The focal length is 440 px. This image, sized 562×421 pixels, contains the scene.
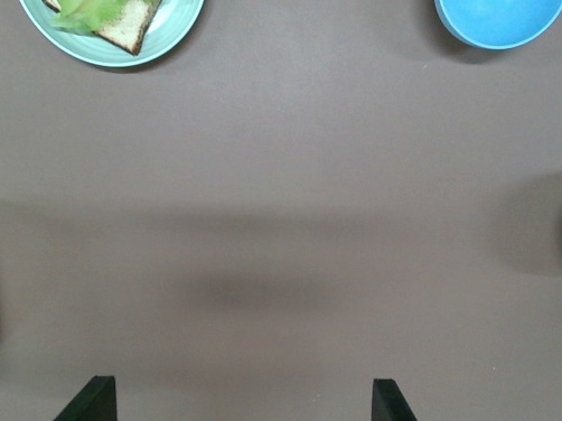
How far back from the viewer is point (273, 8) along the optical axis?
476 millimetres

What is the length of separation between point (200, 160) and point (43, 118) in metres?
0.185

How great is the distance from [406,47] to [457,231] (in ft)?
0.731

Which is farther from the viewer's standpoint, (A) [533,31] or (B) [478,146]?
(B) [478,146]

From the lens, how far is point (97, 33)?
17.97 inches

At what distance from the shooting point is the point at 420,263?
1.754 feet

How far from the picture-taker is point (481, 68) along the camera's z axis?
0.496 m

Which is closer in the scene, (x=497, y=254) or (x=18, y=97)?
(x=18, y=97)

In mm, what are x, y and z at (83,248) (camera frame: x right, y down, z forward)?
(-239, 45, 517)

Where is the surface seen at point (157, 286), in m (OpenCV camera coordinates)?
(-0.152, 0.093, 0.528)

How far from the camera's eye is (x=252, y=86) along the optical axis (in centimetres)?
48.8

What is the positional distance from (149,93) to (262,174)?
155 mm

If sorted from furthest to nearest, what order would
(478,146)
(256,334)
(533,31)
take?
(256,334) → (478,146) → (533,31)

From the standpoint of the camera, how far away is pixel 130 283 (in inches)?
20.73

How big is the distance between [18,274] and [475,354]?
587 mm

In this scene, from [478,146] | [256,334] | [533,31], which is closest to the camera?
[533,31]

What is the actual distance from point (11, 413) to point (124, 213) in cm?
31.9

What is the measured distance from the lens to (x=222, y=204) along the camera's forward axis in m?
0.510

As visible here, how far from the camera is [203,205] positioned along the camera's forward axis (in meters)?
0.510

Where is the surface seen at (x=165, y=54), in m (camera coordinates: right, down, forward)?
(-0.128, -0.172, 0.481)

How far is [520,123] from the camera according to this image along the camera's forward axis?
50.9 cm

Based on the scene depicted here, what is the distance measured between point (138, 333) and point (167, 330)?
3.7 cm
